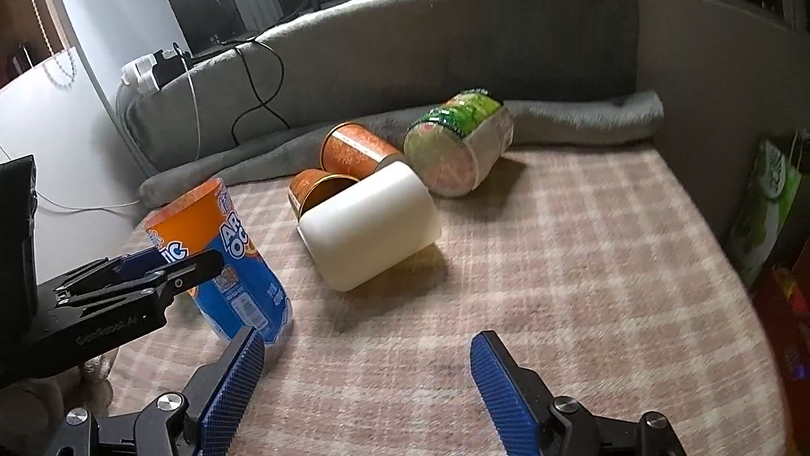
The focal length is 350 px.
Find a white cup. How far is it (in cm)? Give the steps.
Location: (360, 232)
Edge pixels: (313, 259), (429, 193)
Size in the image = √((429 - 313)² + (259 - 193)²) = 133 px
Real size ≈ 9.6 cm
Distance = focal length · real size / size in the image = 350 · 9.6 / 133 = 25.3 cm
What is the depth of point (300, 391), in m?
0.221
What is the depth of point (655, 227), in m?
0.215
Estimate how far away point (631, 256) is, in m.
0.207
